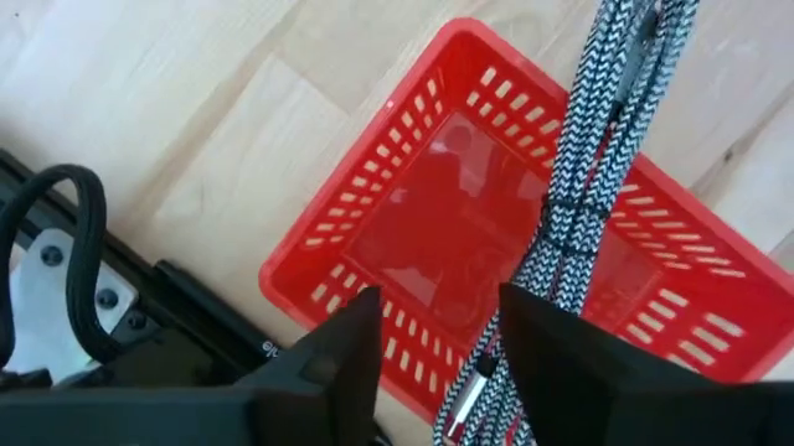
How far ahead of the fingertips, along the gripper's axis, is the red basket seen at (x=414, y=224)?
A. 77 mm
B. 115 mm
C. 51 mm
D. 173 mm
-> A
